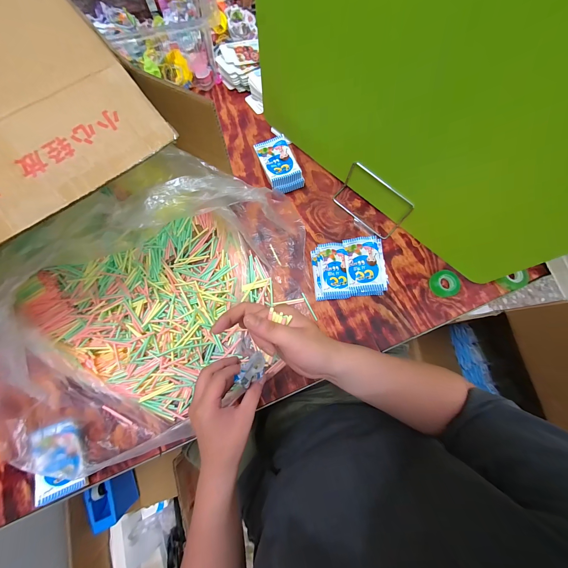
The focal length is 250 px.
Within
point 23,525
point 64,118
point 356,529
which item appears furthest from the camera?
point 23,525

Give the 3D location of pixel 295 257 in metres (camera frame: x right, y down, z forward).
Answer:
(0.023, -0.053, 0.489)

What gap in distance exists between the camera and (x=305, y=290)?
496 millimetres

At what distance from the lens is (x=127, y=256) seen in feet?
1.542

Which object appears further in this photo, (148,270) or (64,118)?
(148,270)

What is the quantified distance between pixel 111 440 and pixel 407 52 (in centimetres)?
80.7

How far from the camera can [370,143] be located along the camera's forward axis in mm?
513

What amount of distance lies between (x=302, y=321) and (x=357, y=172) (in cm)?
37.2

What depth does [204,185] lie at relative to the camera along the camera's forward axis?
1.128ft

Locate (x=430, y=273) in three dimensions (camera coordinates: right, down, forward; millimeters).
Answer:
(302, -22, 510)

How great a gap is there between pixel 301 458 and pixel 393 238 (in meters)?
0.445

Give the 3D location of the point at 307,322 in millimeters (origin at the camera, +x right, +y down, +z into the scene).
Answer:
(26, 43, 277)

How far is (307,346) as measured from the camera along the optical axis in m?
0.260

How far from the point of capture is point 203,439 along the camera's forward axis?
0.304 metres

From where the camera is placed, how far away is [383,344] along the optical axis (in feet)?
1.543

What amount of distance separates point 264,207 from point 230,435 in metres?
0.332

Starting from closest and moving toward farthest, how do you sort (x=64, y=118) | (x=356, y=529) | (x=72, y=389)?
(x=356, y=529) → (x=64, y=118) → (x=72, y=389)

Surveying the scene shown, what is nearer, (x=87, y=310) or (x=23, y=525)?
(x=87, y=310)

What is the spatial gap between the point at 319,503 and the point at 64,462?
1.323 ft

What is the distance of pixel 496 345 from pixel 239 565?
82.6 centimetres

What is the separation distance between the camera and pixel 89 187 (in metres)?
0.290

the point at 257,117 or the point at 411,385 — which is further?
the point at 257,117

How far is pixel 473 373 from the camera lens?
73.1cm
